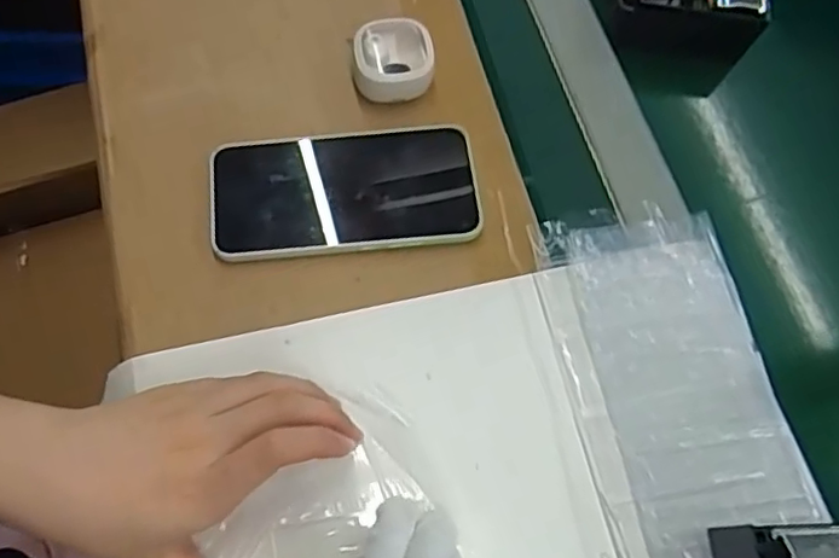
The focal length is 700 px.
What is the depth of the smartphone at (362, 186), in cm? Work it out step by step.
Edge pixels: (209, 204), (475, 180)
Real size across the line of sight ≈ 15.8 cm
Size in pixels = √((475 - 209)² + (204 - 180)²) = 267 px
Depth = focal length · real size / size in pixels = 700 · 15.8 / 267 = 41.4 cm
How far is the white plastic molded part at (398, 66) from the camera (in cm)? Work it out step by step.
Edge pixels: (394, 17), (394, 103)
Real size across the line of sight ≈ 5.4 cm
Size in pixels = 103 - 17 = 86 px
Depth = focal length · real size / size in pixels = 700 · 5.4 / 86 = 44.0 cm
